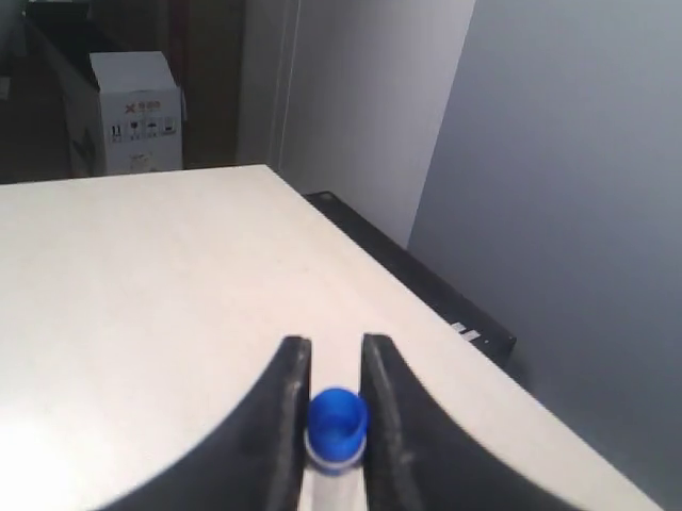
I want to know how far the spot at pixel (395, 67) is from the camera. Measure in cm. 103 cm
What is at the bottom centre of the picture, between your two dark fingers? A blue-topped, tube-like object
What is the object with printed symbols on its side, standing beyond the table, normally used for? Packing and shipping goods
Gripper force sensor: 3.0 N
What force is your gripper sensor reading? 3.0 N
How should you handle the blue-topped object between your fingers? Keep it upright and grip it gently so it isn't crushed or dropped.
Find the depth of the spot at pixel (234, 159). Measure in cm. 189 cm
